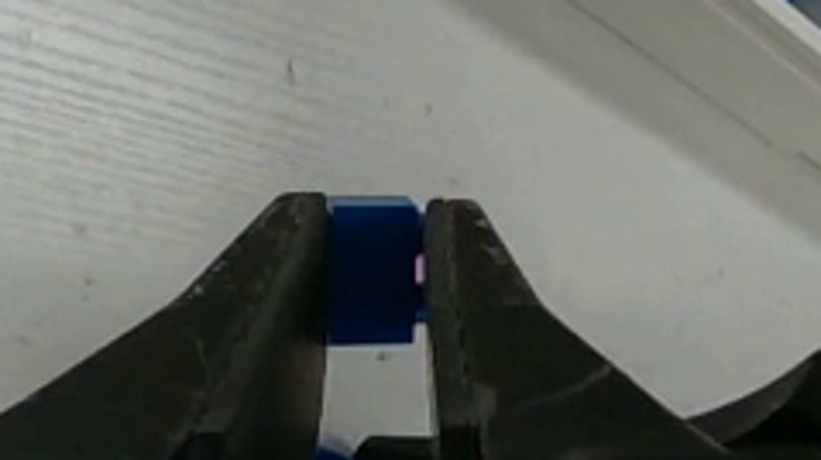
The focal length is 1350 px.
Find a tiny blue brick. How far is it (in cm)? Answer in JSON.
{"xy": [376, 245], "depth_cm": 14.5}
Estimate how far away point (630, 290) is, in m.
0.389
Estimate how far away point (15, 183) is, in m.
0.267
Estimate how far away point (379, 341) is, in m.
0.146
